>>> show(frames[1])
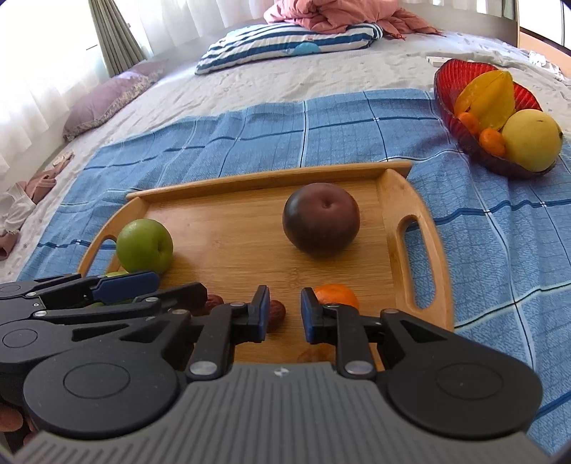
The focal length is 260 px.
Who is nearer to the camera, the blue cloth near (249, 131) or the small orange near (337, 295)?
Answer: The small orange
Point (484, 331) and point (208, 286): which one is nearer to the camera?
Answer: Point (484, 331)
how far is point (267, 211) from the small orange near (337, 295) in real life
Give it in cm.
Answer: 13.2 centimeters
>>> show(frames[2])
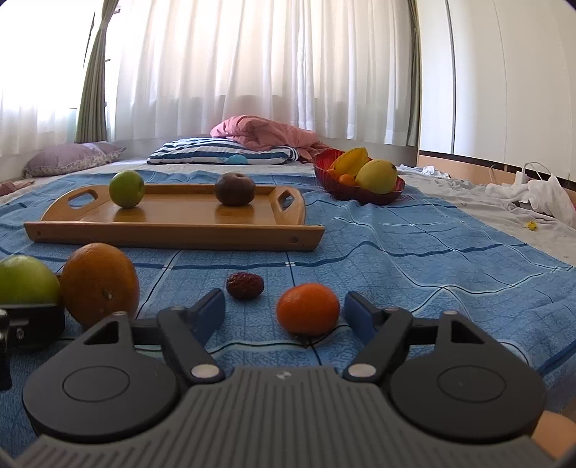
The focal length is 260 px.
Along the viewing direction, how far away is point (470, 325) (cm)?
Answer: 6.9 centimeters
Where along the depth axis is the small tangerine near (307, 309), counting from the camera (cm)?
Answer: 13.1 centimeters
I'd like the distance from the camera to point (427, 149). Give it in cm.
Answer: 146.1 centimeters
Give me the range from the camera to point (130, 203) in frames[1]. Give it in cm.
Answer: 31.5 centimeters
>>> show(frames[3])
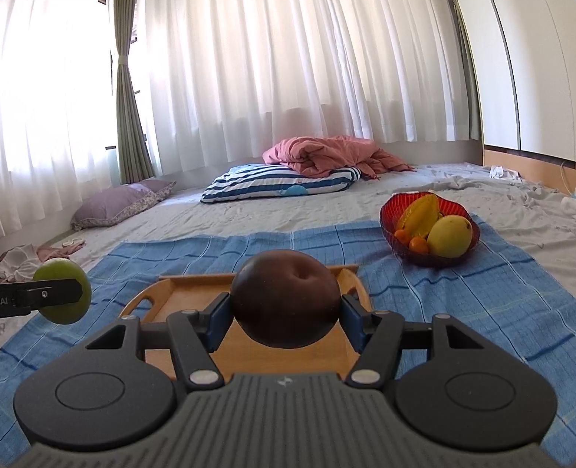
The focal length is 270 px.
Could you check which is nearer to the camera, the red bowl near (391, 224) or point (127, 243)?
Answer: The red bowl near (391, 224)
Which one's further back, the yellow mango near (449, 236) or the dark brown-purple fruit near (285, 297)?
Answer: The yellow mango
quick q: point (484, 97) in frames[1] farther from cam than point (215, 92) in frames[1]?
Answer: No
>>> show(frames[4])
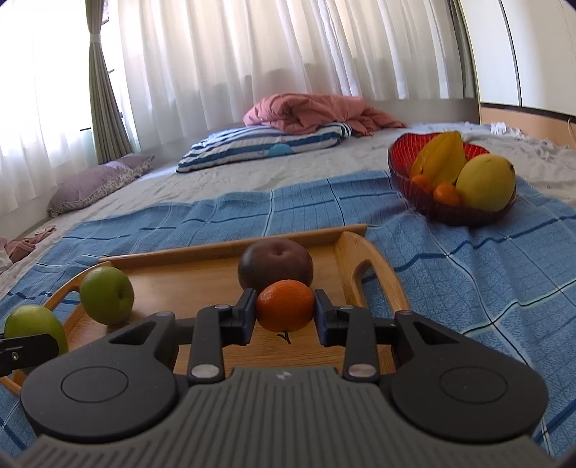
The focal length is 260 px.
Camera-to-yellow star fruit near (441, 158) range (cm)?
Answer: 32.5 centimeters
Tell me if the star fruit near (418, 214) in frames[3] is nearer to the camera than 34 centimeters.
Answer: No
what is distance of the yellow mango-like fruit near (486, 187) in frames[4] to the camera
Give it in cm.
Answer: 25.6 centimeters
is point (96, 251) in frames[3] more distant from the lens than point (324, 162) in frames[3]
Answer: No
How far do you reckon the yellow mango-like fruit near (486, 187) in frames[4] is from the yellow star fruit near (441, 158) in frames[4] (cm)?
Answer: 8.8 centimeters
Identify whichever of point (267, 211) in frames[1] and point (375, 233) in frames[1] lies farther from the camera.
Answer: Point (267, 211) in frames[1]
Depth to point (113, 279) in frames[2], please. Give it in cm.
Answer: 12.3 centimeters
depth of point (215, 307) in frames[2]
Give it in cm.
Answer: 11.9 centimeters
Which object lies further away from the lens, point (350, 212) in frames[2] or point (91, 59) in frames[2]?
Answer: Point (91, 59) in frames[2]
